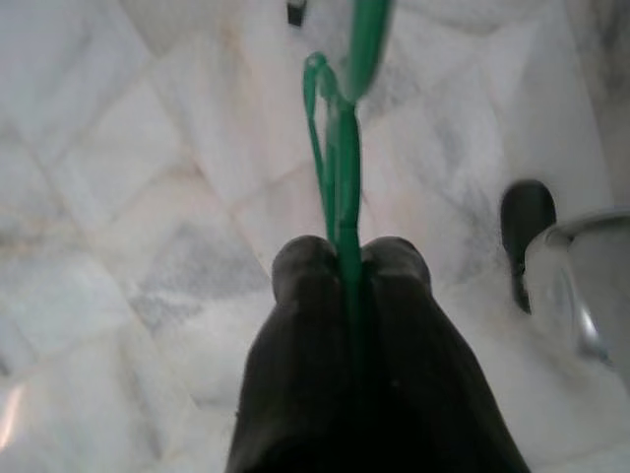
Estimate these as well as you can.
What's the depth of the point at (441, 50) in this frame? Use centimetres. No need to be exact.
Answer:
57 centimetres
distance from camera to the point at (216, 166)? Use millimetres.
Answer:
647 millimetres
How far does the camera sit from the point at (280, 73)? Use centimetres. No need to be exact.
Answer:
61 centimetres
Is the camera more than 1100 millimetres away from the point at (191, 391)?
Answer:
no
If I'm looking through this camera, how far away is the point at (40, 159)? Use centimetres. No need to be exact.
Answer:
71 centimetres
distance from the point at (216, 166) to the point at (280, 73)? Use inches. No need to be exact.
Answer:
7 inches
